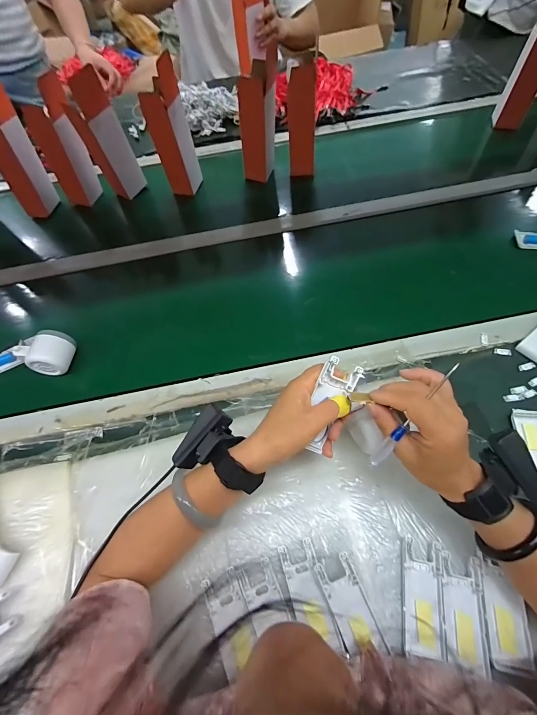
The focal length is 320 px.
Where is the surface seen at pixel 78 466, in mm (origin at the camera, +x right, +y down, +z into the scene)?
(-256, 147, 432)

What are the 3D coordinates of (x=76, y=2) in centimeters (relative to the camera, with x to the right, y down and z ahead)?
(-55.5, -102.4, 92.4)

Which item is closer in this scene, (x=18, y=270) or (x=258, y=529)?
(x=258, y=529)

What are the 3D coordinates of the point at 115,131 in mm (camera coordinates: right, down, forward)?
(-315, -465, 658)

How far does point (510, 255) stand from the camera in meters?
0.593

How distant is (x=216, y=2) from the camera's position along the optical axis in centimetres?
100.6

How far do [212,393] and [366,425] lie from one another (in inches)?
9.13

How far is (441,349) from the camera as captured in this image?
1.581ft

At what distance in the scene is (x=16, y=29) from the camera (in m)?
0.916

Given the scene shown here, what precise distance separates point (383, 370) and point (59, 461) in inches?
18.68

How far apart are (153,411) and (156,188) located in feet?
1.924

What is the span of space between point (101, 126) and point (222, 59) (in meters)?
0.778

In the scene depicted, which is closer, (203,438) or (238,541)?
(203,438)

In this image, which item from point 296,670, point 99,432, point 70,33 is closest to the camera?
point 296,670

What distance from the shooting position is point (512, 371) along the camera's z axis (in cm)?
46.7

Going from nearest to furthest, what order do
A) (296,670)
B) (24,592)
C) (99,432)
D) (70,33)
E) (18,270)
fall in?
1. (296,670)
2. (24,592)
3. (99,432)
4. (18,270)
5. (70,33)

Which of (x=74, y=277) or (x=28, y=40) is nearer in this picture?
(x=74, y=277)

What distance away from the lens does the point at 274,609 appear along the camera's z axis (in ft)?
1.126

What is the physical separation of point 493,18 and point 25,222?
5.073 ft

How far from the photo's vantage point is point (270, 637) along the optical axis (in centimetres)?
33.0

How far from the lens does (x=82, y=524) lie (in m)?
0.396

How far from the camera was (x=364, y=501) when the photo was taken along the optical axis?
0.388m

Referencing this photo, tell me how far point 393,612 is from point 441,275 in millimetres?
580
